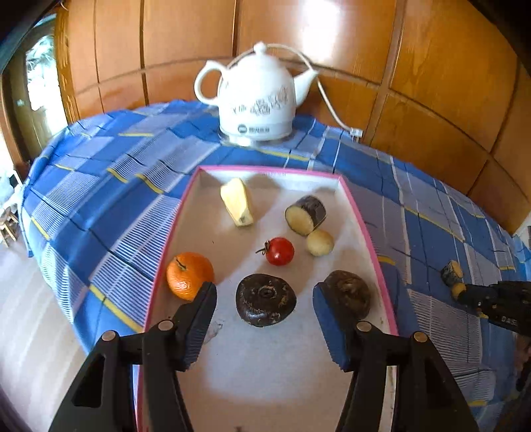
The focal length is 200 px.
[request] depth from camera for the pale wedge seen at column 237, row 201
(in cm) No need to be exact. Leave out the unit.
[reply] 20
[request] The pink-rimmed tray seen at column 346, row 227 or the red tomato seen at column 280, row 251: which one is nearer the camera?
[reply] red tomato
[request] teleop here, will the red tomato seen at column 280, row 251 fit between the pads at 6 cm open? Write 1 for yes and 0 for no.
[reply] 1
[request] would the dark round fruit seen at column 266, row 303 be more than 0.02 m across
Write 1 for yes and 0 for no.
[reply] 1
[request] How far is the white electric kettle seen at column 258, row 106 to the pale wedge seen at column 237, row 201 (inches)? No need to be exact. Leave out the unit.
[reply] 8
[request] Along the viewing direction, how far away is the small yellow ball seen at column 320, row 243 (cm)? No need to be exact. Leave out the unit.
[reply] 19
